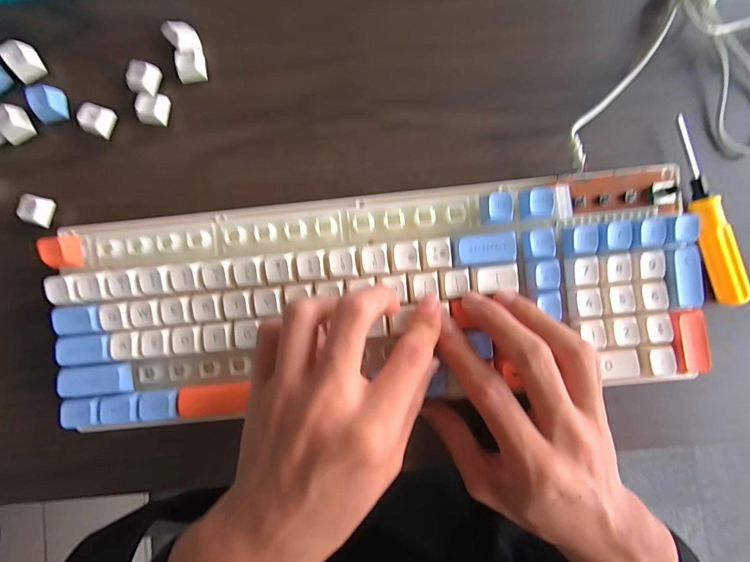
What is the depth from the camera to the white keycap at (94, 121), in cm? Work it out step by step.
Edge pixels: (76, 112), (115, 127)
Real size parallel to the image plane ~ 2.8 cm
Apparent size = sqrt((115 - 76)**2 + (127 - 112)**2) = 42 px
Focal length ~ 360 px
Distance = focal length * real size / apparent size = 360 * 2.8 / 42 = 24.0 cm
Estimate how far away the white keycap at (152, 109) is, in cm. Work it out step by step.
Edge pixels: (134, 106), (171, 106)
Real size parallel to the image plane ~ 2.6 cm
Apparent size = 171 - 134 = 37 px
Distance = focal length * real size / apparent size = 360 * 2.6 / 37 = 25.3 cm
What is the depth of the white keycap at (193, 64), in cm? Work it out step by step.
Edge pixels: (191, 48), (191, 84)
Real size parallel to the image plane ~ 2.5 cm
Apparent size = 84 - 48 = 36 px
Distance = focal length * real size / apparent size = 360 * 2.5 / 36 = 25.0 cm
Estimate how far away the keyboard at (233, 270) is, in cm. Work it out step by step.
Edge pixels: (54, 342), (703, 270)
Real size parallel to the image plane ~ 40.4 cm
Apparent size = sqrt((703 - 54)**2 + (342 - 270)**2) = 653 px
Distance = focal length * real size / apparent size = 360 * 40.4 / 653 = 22.3 cm
